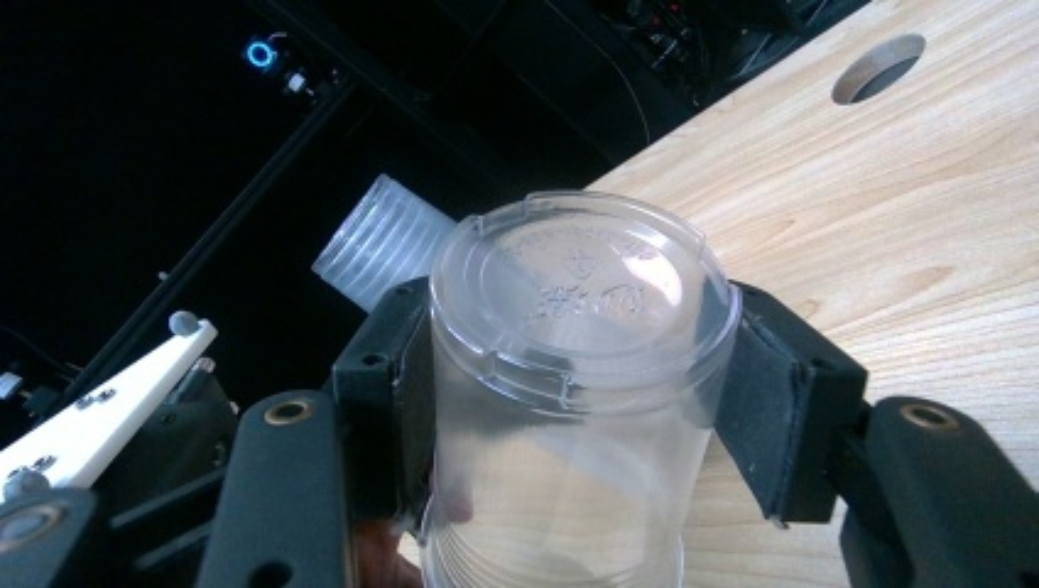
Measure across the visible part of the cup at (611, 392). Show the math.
True size ≈ 4.8 cm
Edges: (436, 387), (715, 395)
Size in pixels = √((715 - 436)² + (395 - 387)²) = 279 px
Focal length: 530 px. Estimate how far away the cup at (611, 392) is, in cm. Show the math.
Distance = focal length · true size / size in pixels = 530 · 4.8 / 279 = 9.1 cm
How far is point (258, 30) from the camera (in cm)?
128.3
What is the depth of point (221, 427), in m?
0.154
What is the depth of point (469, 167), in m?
1.496
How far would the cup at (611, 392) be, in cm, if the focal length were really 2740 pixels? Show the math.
Distance = focal length · true size / size in pixels = 2740 · 4.8 / 279 = 47.1 cm
